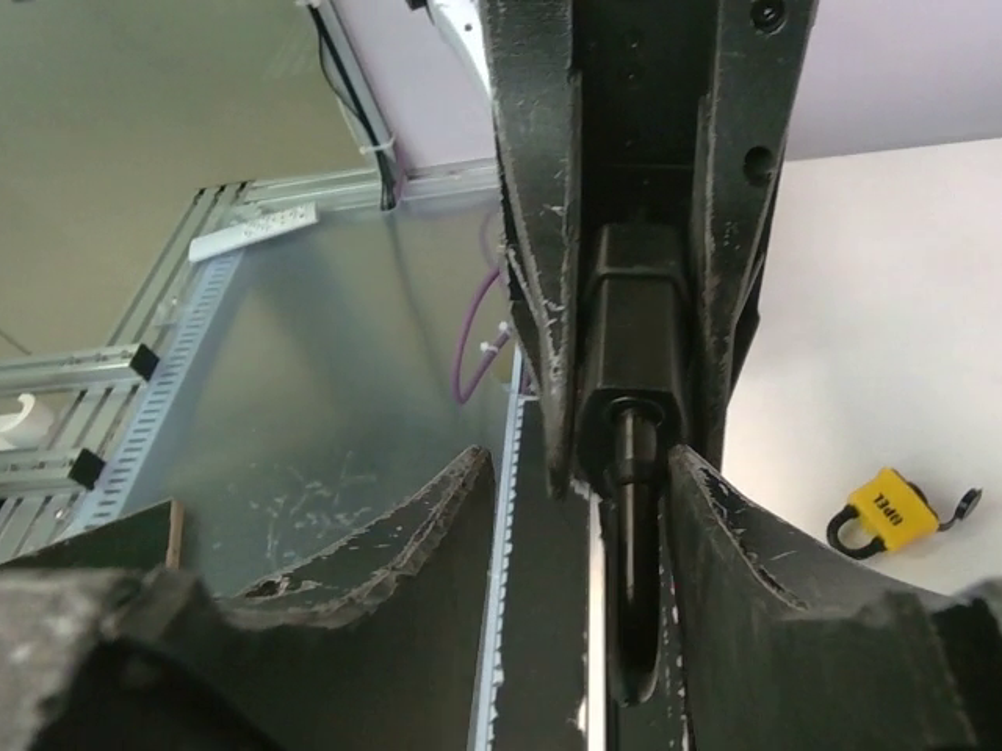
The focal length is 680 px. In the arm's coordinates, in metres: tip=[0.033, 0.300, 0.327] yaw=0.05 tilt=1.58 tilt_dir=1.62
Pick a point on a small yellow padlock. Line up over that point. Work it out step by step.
Small yellow padlock: at (890, 509)
Where the gripper would land: (576, 457)
Gap right in the image ~ 0.151 m
Gap up in the image ~ 0.129 m, ignoring height (the point only appears below the landing spot because of the viewpoint)
Image right, in the arm's axes = (cos(yaw), sin(yaw)) = (cos(0.05), sin(0.05)) = (0.999, 0.050)
Image up, in the arm's axes = (-sin(yaw), cos(yaw)) = (-0.050, 0.999)
Move = gap right * image right + gap up * image up = 0.151 * (0.999, 0.050) + 0.129 * (-0.050, 0.999) = (0.144, 0.136) m
New position = tip + move = (0.033, 0.300) + (0.144, 0.136) = (0.177, 0.436) m
Distance to move = sqrt(0.144**2 + 0.136**2) = 0.198 m
Lined up to begin with (within 0.02 m)? 0.198 >= 0.02, so no
